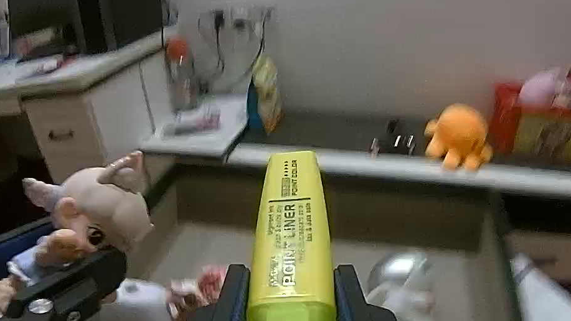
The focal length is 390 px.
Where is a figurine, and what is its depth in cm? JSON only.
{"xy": [456, 135], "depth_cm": 93.0}
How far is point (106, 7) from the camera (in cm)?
95.8
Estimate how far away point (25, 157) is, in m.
2.015
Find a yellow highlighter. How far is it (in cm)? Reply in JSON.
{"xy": [290, 295], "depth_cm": 10.1}
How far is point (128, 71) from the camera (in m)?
1.039
